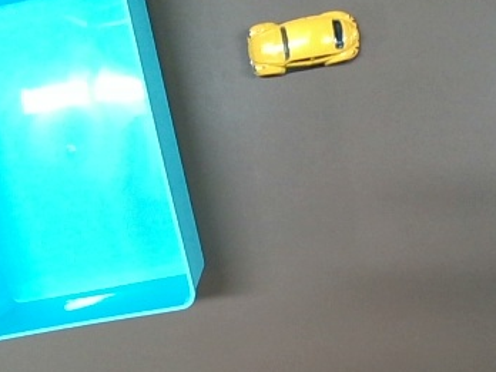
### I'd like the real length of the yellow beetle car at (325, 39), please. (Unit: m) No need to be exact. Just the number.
0.10

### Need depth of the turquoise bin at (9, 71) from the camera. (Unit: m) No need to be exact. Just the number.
0.55

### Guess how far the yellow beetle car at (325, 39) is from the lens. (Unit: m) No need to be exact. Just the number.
0.51

